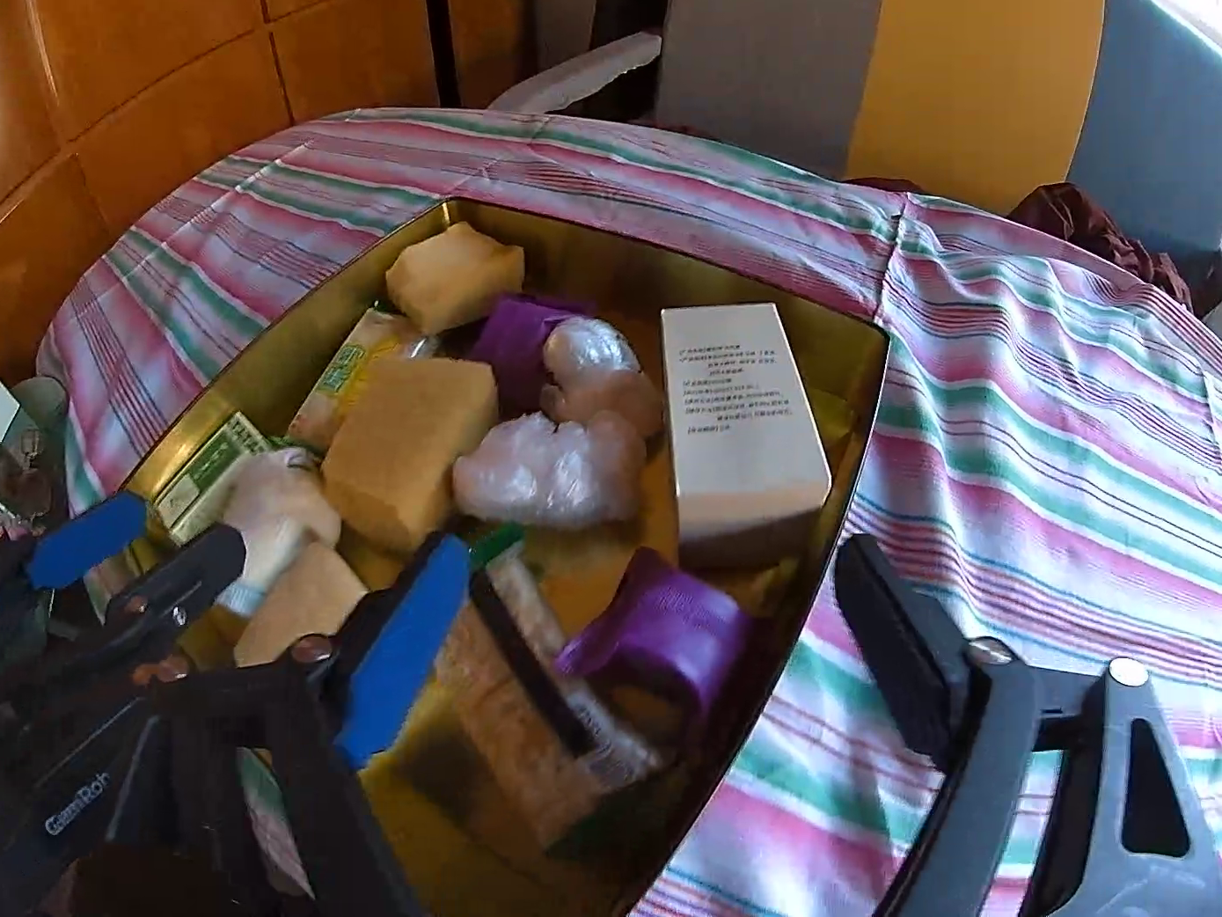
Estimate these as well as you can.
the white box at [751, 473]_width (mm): 49
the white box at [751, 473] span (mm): 105
